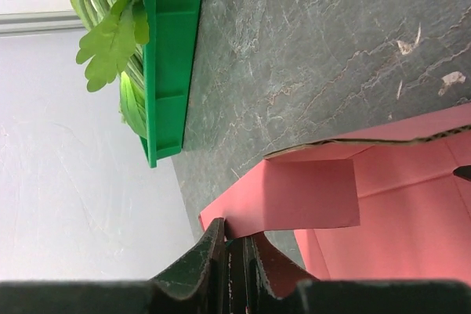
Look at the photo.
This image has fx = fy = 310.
If the photo were rotated a quarter turn clockwise, would the paper box at pixel 374,201 end up nearer the bottom or top?
Answer: bottom
Moving sideways, through which edge could the paper box at pixel 374,201 leave the frame only after the longer trip: right or left?
Answer: left
